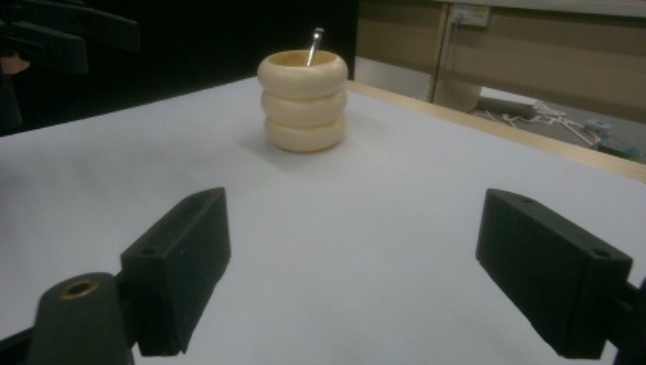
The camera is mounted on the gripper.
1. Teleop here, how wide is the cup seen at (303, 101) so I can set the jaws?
I'd estimate 9.8 cm.
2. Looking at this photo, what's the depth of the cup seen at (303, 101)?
The depth is 35.8 cm.
